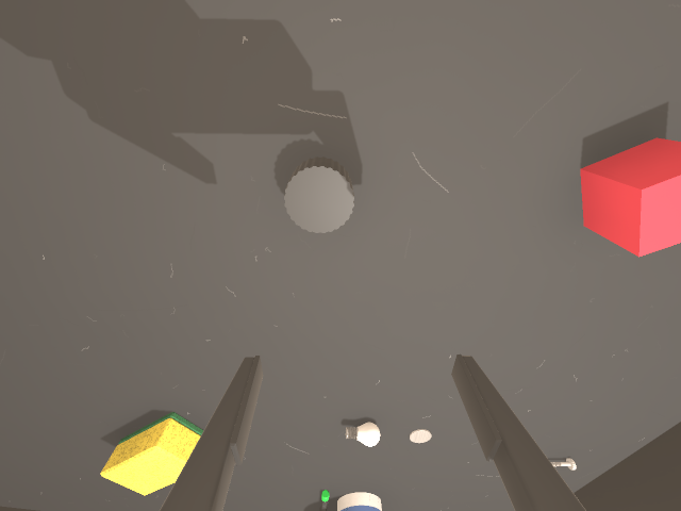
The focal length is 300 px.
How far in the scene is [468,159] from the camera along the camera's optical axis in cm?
19.5

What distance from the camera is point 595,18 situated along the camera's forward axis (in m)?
0.16

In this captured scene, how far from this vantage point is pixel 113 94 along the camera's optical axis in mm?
173

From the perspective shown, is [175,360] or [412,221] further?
[175,360]

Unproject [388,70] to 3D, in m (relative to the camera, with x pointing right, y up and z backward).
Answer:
(0.028, 0.105, -0.170)

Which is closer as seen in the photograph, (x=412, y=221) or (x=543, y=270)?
(x=412, y=221)

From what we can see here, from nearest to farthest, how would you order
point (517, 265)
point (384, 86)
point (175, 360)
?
1. point (384, 86)
2. point (517, 265)
3. point (175, 360)

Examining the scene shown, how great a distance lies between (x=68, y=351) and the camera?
0.28 m

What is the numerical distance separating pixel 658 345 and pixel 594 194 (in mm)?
205

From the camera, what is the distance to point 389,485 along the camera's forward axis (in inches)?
16.19

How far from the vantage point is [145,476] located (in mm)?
314

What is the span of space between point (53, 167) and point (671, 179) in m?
0.36

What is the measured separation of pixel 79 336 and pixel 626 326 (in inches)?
19.38

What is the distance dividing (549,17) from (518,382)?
0.31 m

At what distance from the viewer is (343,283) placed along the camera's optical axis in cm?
24.2

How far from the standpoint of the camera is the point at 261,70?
16.9 centimetres

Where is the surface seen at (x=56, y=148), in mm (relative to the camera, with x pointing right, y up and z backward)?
(-178, 67, -188)
